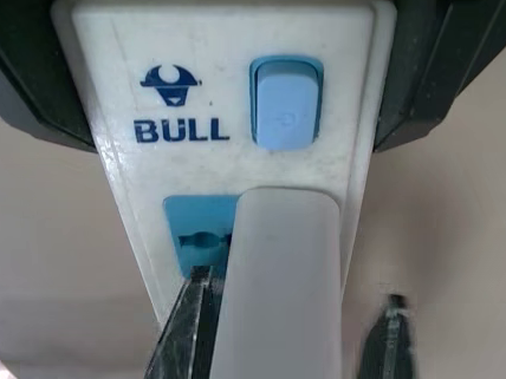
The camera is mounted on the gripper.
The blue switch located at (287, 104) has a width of 0.5 in.
